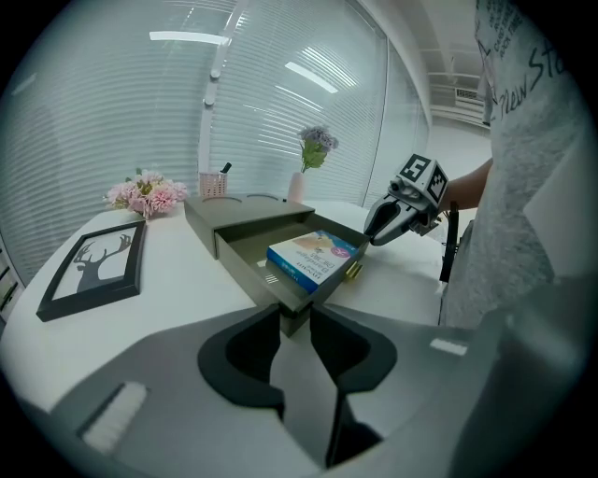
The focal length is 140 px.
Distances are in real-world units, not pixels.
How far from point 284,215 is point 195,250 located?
0.526ft

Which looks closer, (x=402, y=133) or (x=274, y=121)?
(x=274, y=121)

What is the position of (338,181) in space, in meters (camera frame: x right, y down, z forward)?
(0.255, -0.348, 0.821)

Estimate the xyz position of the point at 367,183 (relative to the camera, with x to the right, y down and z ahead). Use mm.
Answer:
(576, -445, 1046)

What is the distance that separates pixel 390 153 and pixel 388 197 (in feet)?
3.846

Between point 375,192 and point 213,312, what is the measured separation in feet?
4.468

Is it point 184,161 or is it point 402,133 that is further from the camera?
point 402,133

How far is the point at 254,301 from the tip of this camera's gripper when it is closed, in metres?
0.052

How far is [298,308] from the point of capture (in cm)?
9.9

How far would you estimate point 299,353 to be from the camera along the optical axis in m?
0.088

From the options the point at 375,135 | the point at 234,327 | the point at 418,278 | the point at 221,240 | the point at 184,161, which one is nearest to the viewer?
the point at 234,327

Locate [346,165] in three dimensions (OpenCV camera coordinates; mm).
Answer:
(304, -451, 801)

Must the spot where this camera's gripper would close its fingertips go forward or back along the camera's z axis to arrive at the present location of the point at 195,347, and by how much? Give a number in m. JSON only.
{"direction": "back", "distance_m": 0.067}

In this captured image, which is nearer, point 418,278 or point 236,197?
point 418,278

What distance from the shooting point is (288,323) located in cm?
10.3

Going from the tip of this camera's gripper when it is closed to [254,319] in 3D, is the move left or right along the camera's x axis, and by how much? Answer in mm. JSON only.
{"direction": "left", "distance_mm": 33}

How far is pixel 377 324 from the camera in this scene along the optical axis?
0.062 m

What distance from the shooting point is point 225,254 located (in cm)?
14.8

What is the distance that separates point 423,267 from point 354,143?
84.4 cm

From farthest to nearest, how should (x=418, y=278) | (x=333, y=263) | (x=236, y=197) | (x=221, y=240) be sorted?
(x=236, y=197) > (x=418, y=278) > (x=333, y=263) > (x=221, y=240)

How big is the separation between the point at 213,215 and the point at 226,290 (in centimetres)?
12.3

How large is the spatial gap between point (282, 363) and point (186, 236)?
0.240 m

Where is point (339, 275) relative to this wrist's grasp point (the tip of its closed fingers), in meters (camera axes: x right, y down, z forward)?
(0.038, -0.011, 0.039)

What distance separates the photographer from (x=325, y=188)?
773 mm

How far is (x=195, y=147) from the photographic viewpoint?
34.5 centimetres

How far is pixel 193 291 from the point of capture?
0.116 metres

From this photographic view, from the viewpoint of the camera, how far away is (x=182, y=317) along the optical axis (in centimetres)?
8.9
